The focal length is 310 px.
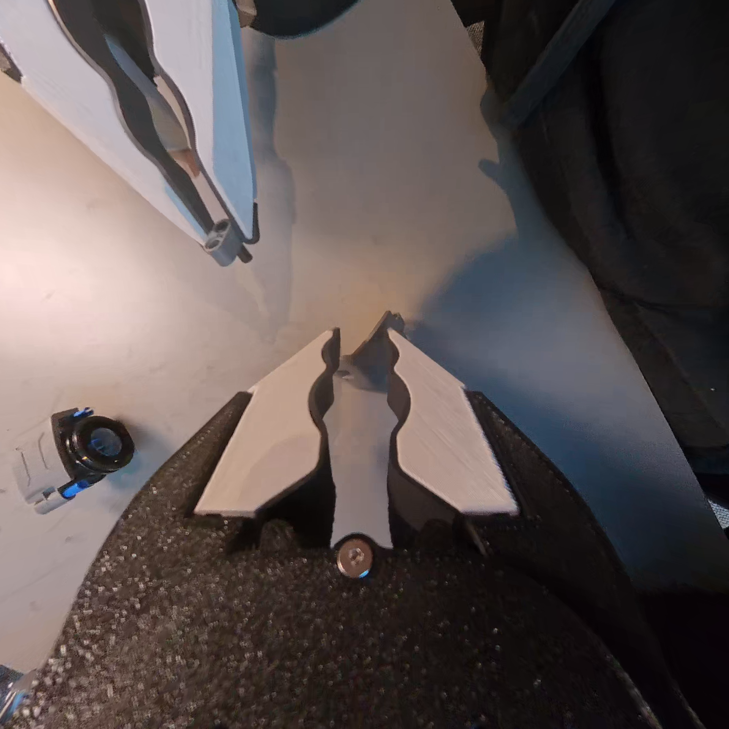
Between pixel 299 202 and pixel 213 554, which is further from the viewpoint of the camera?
pixel 299 202

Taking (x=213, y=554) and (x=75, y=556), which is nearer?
(x=213, y=554)

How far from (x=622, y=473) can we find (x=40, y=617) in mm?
319

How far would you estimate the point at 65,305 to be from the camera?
17.8 centimetres

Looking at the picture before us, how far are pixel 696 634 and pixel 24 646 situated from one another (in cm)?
33.6

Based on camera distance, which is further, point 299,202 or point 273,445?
point 299,202

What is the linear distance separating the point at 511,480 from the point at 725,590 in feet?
0.64

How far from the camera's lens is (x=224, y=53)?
89mm

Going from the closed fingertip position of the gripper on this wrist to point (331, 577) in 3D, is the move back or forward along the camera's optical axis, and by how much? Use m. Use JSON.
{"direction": "back", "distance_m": 0.103}

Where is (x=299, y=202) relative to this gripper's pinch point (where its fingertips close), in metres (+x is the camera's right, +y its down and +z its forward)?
(-0.039, -0.081, 0.029)

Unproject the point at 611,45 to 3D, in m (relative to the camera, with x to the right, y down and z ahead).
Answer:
(0.094, -0.122, 0.117)

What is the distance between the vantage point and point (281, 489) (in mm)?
67

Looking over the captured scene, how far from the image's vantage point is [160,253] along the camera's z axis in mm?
180

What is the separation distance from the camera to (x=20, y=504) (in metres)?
0.17

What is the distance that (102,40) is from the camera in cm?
9.4

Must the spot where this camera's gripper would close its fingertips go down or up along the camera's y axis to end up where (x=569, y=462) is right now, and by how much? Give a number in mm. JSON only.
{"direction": "down", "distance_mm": 67}

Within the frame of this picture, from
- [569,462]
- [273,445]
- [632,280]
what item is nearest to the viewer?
[273,445]

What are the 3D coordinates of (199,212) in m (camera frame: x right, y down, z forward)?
(-0.058, -0.053, 0.107)

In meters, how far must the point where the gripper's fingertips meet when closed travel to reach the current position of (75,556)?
0.20

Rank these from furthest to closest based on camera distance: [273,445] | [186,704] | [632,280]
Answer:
[632,280] → [273,445] → [186,704]

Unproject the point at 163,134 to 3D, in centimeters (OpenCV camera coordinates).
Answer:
(-8.1, -9.2, 12.3)

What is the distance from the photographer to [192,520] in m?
0.06

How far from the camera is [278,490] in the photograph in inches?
2.63

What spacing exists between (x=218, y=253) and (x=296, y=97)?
150mm

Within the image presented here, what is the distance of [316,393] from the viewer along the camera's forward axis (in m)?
0.10

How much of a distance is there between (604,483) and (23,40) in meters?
0.28

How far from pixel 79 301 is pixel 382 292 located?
0.580ft
